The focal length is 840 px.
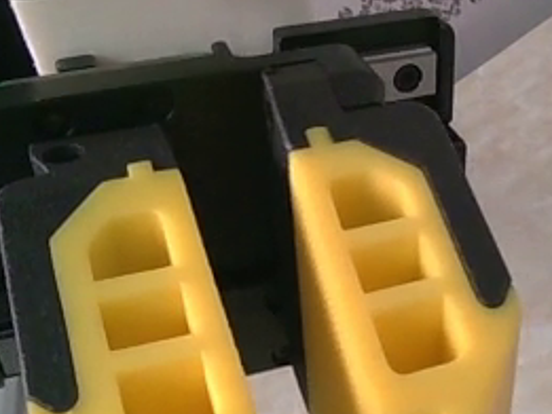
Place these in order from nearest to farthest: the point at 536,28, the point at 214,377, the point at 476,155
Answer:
the point at 214,377
the point at 476,155
the point at 536,28

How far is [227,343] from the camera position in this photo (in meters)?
0.11

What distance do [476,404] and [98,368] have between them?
48 mm

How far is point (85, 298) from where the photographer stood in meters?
0.11

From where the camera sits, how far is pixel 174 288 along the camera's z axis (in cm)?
11.4

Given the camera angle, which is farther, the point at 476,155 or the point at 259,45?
the point at 476,155

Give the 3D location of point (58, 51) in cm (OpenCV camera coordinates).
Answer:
(-3.8, -2.7, 15.1)

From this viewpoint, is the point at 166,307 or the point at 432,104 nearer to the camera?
the point at 166,307

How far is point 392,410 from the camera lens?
102 mm

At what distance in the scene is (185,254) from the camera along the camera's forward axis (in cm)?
11.7

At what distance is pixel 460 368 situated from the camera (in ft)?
0.35

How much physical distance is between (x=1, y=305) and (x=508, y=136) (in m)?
0.56

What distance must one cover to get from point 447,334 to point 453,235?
15mm

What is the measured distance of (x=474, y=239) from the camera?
0.12 metres

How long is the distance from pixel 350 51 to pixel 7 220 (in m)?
0.07

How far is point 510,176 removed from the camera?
2.000ft

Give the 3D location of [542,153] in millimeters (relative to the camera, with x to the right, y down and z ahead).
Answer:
(201, -41, 610)

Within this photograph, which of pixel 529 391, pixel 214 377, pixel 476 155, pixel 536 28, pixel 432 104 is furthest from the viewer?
pixel 536 28

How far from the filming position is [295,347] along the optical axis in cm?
16.2

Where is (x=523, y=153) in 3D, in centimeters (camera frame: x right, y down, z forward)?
(19.0, -4.2, 62.4)

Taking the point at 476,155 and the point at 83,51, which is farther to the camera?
the point at 476,155

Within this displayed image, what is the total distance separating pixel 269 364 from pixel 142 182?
0.06 meters
